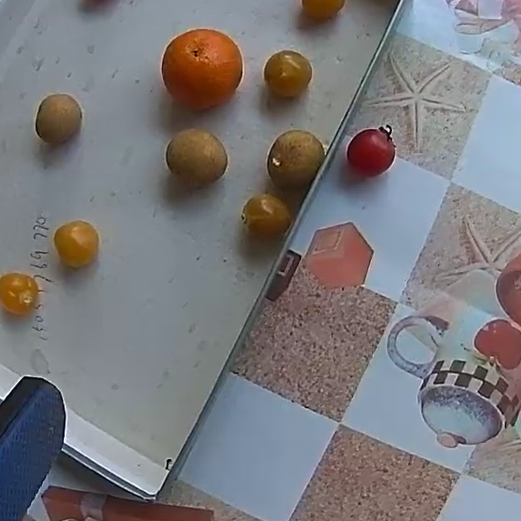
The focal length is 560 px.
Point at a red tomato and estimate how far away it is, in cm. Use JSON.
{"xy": [373, 150], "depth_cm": 25.3}
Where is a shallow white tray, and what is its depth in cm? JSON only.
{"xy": [135, 335], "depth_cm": 26.1}
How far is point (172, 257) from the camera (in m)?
0.265
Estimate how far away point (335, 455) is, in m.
0.251
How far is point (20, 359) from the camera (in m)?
0.263
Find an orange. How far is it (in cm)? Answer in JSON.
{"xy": [201, 68], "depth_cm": 24.6}
